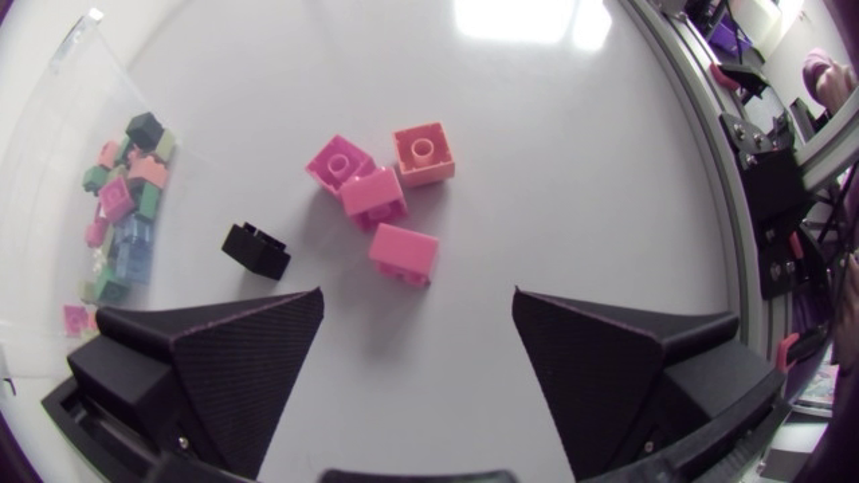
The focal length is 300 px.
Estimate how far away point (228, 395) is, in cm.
4.8
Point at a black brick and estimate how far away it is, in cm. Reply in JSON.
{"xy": [255, 250], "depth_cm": 15.7}
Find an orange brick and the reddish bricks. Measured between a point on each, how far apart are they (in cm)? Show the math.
Orange brick: at (423, 152), depth ≈ 18.4 cm
Reddish bricks: at (403, 251), depth ≈ 14.9 cm
Difference across the image ≈ 5.8 cm
Depth difference = 18.4 - 14.9 = 3.5 cm
Straight-line distance = √(difference across the image² + depth difference²) = √(5.8² + 3.5²) = 6.8 cm
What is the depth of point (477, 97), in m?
0.214
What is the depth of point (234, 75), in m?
0.258
